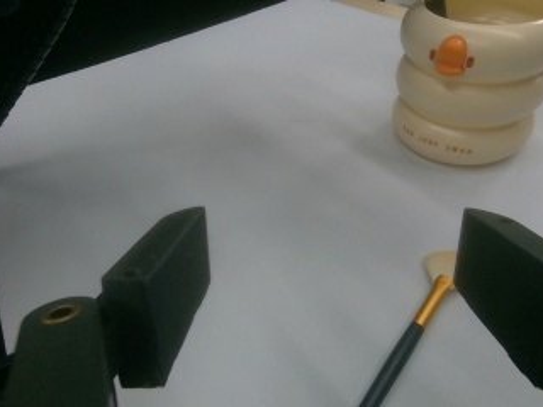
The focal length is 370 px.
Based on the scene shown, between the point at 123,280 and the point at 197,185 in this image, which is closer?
the point at 123,280

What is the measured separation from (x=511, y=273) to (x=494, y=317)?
0.01 metres

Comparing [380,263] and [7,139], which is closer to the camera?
[380,263]

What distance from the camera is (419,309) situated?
0.18m

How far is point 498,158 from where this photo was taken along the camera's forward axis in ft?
0.82

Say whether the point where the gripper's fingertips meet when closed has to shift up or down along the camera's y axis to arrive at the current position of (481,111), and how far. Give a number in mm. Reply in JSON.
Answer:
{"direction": "up", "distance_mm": 65}

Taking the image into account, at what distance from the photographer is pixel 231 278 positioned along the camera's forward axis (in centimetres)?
22.1

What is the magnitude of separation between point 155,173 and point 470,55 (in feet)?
0.78

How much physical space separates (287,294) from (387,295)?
5.5 centimetres

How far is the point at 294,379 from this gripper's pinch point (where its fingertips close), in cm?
10.0

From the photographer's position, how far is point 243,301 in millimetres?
210

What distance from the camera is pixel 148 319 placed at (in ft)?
0.23

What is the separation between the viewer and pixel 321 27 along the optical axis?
0.48m

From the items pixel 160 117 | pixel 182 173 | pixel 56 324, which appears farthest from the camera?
pixel 160 117

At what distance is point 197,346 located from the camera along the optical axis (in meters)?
0.19

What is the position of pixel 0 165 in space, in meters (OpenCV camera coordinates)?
(-0.234, -0.033, 0.336)

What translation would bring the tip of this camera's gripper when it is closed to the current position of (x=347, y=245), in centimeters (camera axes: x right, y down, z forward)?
(3.0, 1.9, 11.6)

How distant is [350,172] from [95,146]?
22.7 centimetres

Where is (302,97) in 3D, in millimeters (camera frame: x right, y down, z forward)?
(31, -105, 362)

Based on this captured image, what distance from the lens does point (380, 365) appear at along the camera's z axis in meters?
0.17

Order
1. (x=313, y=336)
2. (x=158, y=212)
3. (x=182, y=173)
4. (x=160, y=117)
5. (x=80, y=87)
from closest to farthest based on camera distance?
(x=313, y=336), (x=158, y=212), (x=182, y=173), (x=160, y=117), (x=80, y=87)

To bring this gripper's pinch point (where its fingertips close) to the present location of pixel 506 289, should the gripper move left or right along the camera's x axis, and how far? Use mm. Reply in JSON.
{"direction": "right", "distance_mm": 35}

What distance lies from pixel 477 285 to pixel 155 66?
1.460 feet

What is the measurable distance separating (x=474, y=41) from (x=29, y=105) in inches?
16.80

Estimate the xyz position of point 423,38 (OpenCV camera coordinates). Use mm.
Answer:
(94, -103, 221)

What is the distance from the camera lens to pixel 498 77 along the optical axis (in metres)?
0.21

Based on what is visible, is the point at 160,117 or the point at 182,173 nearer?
the point at 182,173
